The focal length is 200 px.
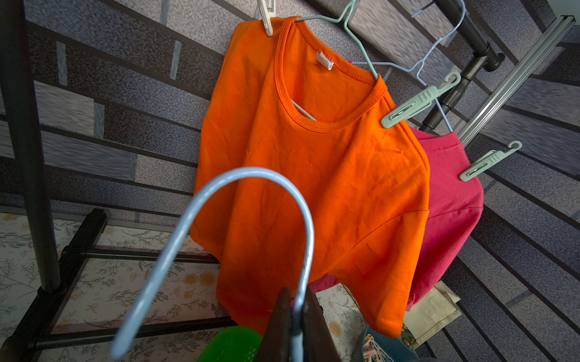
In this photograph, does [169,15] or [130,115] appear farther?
[130,115]

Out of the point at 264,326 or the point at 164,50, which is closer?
the point at 164,50

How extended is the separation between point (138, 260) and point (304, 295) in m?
0.576

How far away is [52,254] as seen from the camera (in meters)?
0.319

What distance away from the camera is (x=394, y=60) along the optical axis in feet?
1.766

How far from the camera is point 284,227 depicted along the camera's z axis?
37.5 cm

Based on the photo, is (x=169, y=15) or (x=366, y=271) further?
(x=169, y=15)

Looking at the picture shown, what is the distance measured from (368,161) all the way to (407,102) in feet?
0.236

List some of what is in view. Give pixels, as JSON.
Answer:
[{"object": "pale blue wire hanger", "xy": [251, 175]}]

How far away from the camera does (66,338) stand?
1.088 feet

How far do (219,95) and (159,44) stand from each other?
15.1 cm

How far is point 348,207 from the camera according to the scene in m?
0.270

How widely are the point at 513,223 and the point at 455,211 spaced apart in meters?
0.437

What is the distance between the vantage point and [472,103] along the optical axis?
2.195 ft

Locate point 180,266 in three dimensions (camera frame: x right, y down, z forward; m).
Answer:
(-0.293, 0.210, 0.528)

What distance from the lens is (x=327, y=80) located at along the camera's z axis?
28.3 centimetres

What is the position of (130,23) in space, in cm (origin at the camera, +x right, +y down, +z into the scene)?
(-29.1, -26.2, 36.3)

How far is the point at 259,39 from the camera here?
13.10 inches
